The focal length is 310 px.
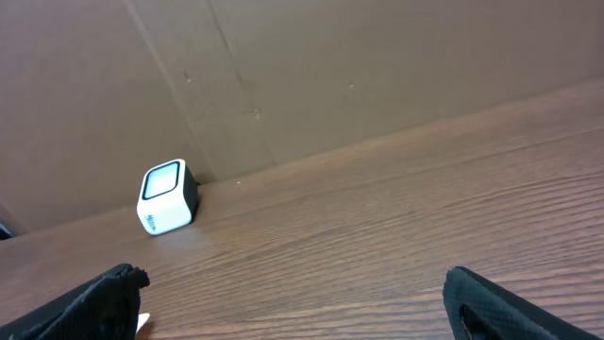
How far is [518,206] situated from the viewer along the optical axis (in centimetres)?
33.5

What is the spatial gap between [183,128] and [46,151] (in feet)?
1.169

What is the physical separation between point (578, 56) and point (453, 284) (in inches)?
25.61

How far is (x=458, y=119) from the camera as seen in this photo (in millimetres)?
571

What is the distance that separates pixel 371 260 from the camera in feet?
1.110

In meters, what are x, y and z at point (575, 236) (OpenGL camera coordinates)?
(0.255, -0.063, -0.281)

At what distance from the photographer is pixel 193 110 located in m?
0.629

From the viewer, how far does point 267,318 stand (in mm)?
315

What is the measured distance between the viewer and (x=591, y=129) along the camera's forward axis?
412mm

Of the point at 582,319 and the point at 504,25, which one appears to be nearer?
the point at 582,319

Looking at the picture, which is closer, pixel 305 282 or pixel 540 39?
pixel 305 282

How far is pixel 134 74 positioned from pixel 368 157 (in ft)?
1.584

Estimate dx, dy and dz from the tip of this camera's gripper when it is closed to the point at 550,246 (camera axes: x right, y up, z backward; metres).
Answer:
(0.233, -0.037, -0.185)

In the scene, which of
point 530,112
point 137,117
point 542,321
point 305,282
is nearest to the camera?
point 542,321

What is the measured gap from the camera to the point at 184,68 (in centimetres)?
58.7

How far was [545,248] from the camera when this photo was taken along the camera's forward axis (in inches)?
11.03

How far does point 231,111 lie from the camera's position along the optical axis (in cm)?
62.3

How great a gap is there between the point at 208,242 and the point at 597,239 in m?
0.464

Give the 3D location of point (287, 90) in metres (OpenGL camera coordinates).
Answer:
(-0.023, 0.151, -0.591)

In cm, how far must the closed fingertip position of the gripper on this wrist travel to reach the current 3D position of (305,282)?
26.2

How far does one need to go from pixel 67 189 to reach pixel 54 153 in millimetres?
100

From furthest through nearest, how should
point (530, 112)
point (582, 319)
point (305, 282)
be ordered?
point (530, 112) → point (305, 282) → point (582, 319)

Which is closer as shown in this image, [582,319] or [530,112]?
[582,319]

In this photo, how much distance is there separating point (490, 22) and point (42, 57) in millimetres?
833

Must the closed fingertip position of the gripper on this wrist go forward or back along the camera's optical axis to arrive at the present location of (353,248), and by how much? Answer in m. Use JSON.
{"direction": "forward", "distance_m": 0.267}

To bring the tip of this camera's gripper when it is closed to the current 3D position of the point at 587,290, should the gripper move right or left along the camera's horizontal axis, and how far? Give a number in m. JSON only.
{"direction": "right", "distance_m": 0.225}

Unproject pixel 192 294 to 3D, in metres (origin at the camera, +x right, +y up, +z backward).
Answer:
(-0.134, -0.158, -0.385)
